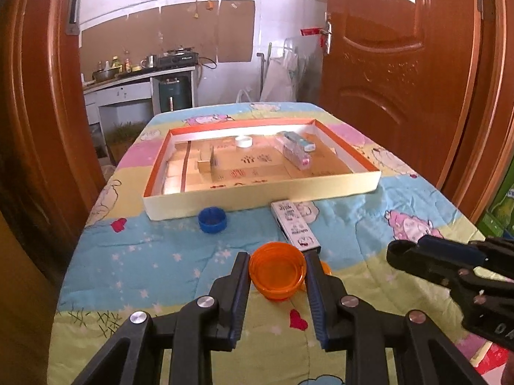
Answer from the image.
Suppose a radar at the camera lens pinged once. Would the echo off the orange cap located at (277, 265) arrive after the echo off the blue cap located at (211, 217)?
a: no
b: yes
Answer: a
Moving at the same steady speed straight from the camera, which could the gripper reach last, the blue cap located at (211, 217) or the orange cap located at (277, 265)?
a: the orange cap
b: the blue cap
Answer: b
